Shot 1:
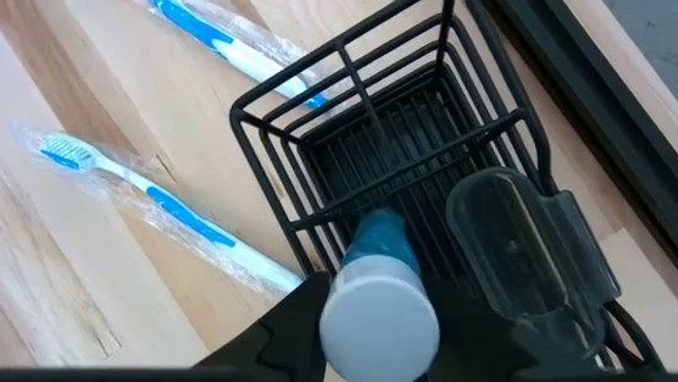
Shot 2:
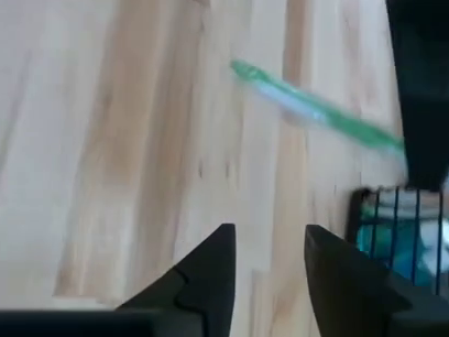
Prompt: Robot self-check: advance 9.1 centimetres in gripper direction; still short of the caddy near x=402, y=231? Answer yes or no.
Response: Yes.

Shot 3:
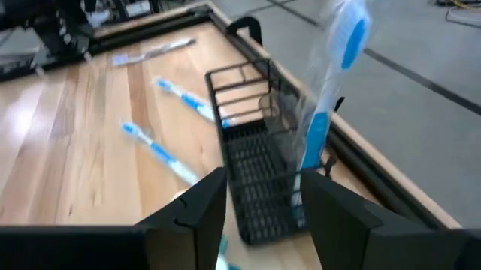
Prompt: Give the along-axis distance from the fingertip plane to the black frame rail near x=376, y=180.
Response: 11.0 centimetres.

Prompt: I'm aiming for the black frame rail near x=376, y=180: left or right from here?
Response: Right.

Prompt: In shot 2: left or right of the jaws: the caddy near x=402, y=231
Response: Right.

